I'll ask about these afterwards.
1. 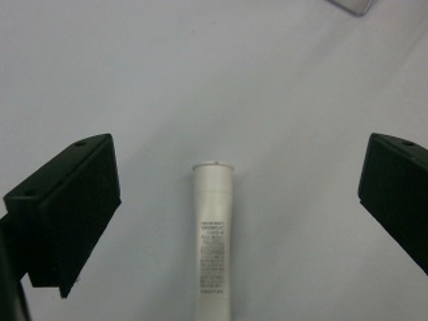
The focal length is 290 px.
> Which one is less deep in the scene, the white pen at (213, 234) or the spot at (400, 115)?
Checking the white pen at (213, 234) against the spot at (400, 115), the one with less depth is the white pen at (213, 234).
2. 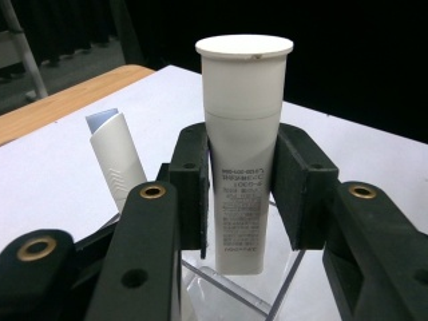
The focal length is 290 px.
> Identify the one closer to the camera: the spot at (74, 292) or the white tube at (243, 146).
The nearer to the camera, of the spot at (74, 292) and the white tube at (243, 146), is the spot at (74, 292).
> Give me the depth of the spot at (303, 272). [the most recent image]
In camera coordinates, the spot at (303, 272) has a depth of 20 centimetres.
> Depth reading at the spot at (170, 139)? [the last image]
The spot at (170, 139) has a depth from the camera of 31 centimetres.
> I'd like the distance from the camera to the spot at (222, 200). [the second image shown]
The distance from the camera to the spot at (222, 200) comes out to 10 centimetres.
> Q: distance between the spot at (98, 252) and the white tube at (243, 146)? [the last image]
The distance from the spot at (98, 252) to the white tube at (243, 146) is 5 centimetres.
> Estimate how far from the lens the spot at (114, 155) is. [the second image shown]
The distance from the camera to the spot at (114, 155) is 9 centimetres.
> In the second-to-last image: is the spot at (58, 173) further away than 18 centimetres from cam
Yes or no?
No
